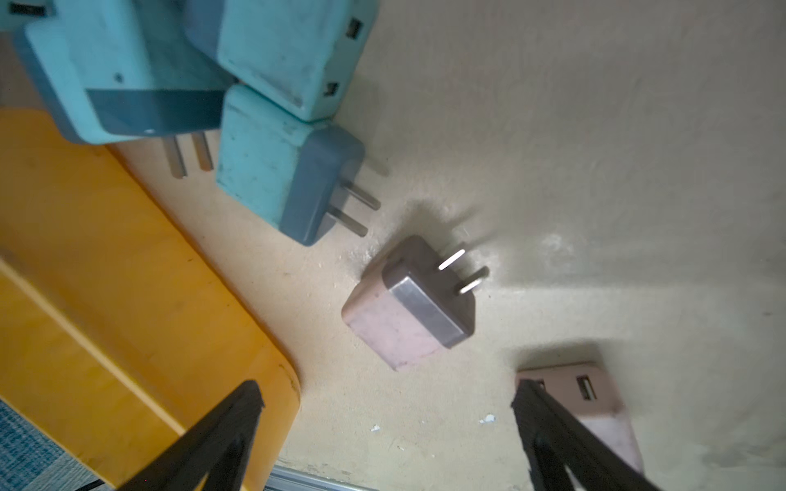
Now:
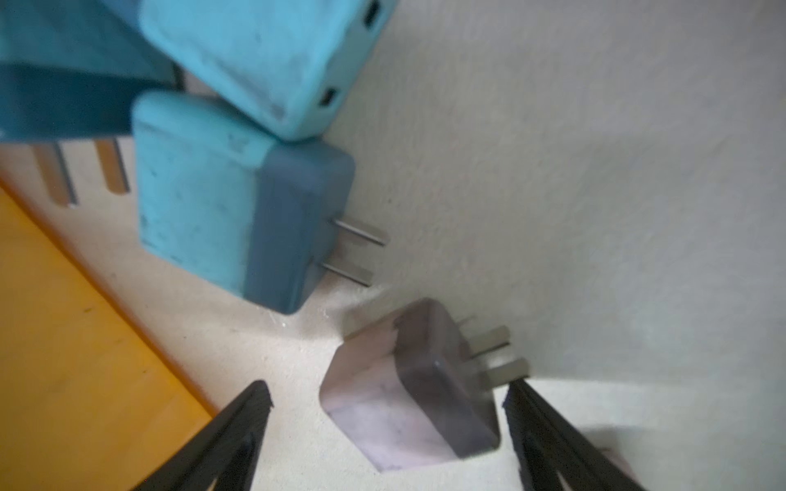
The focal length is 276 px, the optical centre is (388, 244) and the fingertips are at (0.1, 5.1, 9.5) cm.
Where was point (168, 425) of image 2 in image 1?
[246, 343]
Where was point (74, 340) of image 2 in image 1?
[184, 278]
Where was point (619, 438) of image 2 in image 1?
[601, 351]
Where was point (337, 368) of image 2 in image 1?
[354, 293]
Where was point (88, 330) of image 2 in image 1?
[191, 273]
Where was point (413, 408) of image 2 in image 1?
[401, 309]
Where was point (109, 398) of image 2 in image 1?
[208, 318]
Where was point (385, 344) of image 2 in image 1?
[380, 269]
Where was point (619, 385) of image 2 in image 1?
[591, 300]
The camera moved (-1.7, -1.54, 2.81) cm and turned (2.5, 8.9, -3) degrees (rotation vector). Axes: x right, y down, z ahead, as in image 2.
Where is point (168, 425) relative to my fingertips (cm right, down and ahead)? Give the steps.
Same point in image 1: (246, 343)
Lens distortion: small
With the camera's turn undone = (246, 343) rotated by (-2.5, -8.9, 3) degrees = (177, 358)
Disparity in y = 358 - 425 = -67 px
Pixels from centre = 358 - 244 = 114 px
Depth = (focal length · move down - pixels from centre · move ahead) / disparity = (276 · (-1.54) - 114 · 2.81) / (-67) = (-425.04 - 320.34) / (-67) = -745.38 / (-67) = 11.1 cm
Right of the camera ≈ -8.9 cm
Down from the camera ≈ 6.8 cm
Offset = (right, down, depth) - fingertips = (-8.9, 6.8, 11.1) - (0.1, 5.1, 9.5) = (-9.0, 1.7, 1.6) cm
Between the fingers? no
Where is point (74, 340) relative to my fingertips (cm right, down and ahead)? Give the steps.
Same point in image 1: (184, 278)
Lens distortion: small
With the camera's turn undone = (184, 278) rotated by (-2.5, -8.9, 3) degrees = (105, 283)
Disparity in y = 283 - 340 = -57 px
Pixels from centre = 283 - 244 = 39 px
Depth = (focal length · move down - pixels from centre · move ahead) / disparity = (276 · (-1.54) - 39 · 2.81) / (-57) = (-425.04 - 109.59) / (-57) = -534.63 / (-57) = 9.4 cm
Right of the camera ≈ -10.7 cm
Down from the camera ≈ 3.1 cm
Offset = (right, down, depth) - fingertips = (-10.7, 3.1, 9.4) - (0.1, 5.1, 9.5) = (-10.8, -2.0, -0.1) cm
Between the fingers? no
